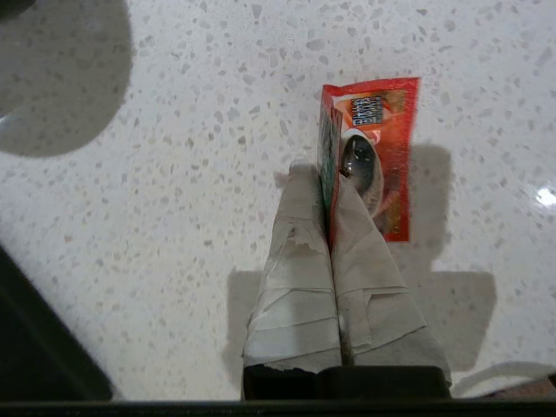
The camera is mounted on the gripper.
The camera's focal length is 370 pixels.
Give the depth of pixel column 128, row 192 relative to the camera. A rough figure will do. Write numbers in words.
One hundred fifty-three millimetres.
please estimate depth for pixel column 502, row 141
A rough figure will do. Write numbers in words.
One hundred twenty-six millimetres.
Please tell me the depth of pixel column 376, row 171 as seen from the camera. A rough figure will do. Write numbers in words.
One hundred thirty-three millimetres.
